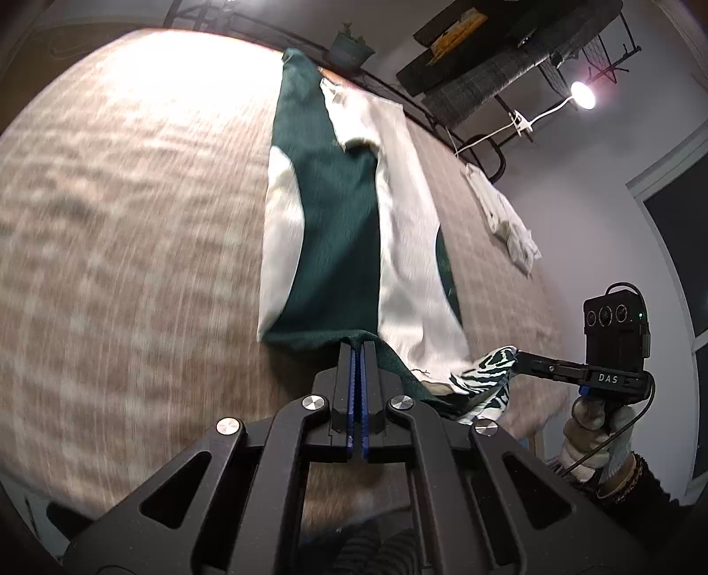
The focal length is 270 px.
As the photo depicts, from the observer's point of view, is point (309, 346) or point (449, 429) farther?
point (309, 346)

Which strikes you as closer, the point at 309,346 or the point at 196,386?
the point at 196,386

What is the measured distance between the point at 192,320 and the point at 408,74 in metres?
1.19

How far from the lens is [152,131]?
174mm

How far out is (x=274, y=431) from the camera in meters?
0.06

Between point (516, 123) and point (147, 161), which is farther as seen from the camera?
point (516, 123)

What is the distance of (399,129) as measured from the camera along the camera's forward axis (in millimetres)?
441

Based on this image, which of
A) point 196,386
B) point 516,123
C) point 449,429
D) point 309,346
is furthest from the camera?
point 516,123

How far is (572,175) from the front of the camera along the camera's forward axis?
1047 millimetres

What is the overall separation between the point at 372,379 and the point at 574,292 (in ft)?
4.57

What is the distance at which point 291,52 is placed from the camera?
33.5cm

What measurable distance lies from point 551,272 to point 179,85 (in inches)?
60.32

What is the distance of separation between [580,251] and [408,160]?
120.0cm

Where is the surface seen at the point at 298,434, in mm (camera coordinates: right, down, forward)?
(-15, 41, 64)

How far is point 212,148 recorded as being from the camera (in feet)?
0.68

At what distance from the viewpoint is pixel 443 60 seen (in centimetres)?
67.3

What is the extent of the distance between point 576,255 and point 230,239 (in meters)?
1.46

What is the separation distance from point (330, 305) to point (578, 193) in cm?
154.5

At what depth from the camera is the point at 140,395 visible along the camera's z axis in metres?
0.11

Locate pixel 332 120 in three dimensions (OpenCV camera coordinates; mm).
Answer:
(-29, -226, 330)

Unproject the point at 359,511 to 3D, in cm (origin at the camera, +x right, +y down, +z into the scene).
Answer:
(0.4, 17.4, 15.0)

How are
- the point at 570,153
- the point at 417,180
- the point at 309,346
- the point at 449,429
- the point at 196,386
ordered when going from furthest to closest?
1. the point at 570,153
2. the point at 417,180
3. the point at 309,346
4. the point at 196,386
5. the point at 449,429

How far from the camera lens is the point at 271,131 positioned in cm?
26.1
